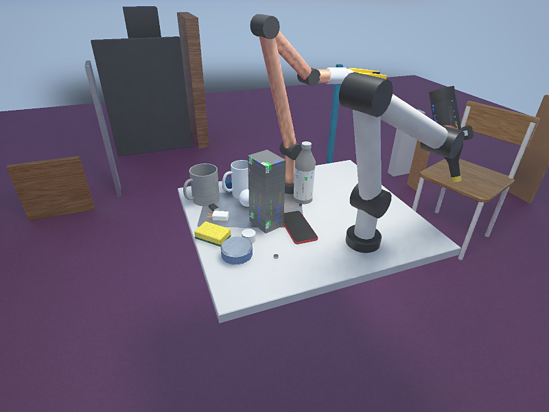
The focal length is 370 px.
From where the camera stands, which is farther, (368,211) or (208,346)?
(208,346)

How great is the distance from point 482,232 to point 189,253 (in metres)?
2.037

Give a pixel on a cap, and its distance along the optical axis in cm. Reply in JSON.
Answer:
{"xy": [249, 235], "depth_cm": 103.7}

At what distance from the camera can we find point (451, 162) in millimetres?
1191

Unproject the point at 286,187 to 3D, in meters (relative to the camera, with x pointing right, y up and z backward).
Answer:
(0.041, 0.063, -1.265)

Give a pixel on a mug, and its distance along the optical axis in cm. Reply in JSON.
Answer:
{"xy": [237, 178], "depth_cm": 120.7}

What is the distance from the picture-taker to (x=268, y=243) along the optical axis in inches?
41.26

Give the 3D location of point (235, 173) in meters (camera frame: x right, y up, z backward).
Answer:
(-0.129, 0.107, -1.202)

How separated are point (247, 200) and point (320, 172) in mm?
382

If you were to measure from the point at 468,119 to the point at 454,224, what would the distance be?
0.758m

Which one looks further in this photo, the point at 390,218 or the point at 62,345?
the point at 62,345

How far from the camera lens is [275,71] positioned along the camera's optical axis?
3.364ft

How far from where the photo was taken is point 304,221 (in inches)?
44.36

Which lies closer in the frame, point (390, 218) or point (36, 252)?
point (390, 218)

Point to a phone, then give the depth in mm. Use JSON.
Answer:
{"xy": [298, 228], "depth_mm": 1096}

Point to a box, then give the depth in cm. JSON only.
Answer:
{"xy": [266, 190], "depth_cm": 100.6}

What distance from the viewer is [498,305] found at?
2.032 metres

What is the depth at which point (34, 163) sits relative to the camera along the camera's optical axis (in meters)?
2.453

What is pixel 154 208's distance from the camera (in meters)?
2.799

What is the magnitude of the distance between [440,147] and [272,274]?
1.767 feet

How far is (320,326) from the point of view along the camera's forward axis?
1.893m
